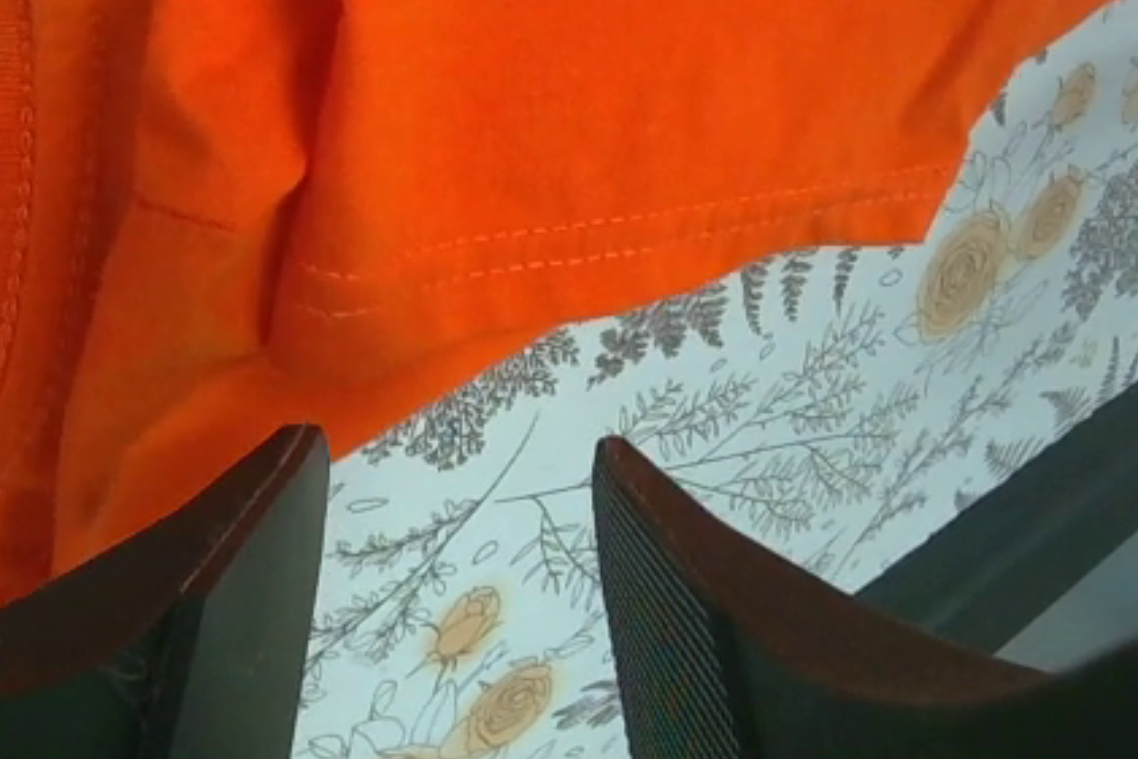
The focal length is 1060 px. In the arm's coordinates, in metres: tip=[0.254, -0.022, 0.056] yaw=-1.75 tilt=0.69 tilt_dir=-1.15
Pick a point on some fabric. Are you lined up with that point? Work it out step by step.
Fabric: at (309, 4)
Where the gripper would land if it went straight down: (377, 388)
Offset right in the image ≈ -0.007 m
Offset up in the image ≈ 0.059 m
Image right, in the arm's axes = (cos(yaw), sin(yaw)) = (cos(-1.75), sin(-1.75)) = (-0.178, -0.984)
Image up, in the arm's axes = (-sin(yaw), cos(yaw)) = (0.984, -0.178)
Move = offset right × image right + offset up × image up = -0.007 × (-0.178, -0.984) + 0.059 × (0.984, -0.178) = (0.059, -0.004) m
New position = tip + move = (0.254, -0.022) + (0.059, -0.004) = (0.313, -0.026) m
Length of the move = √(0.059² + (-0.004)²) = 0.059 m
Lined up (within 0.02 m)? 0.059 ≥ 0.02, so no
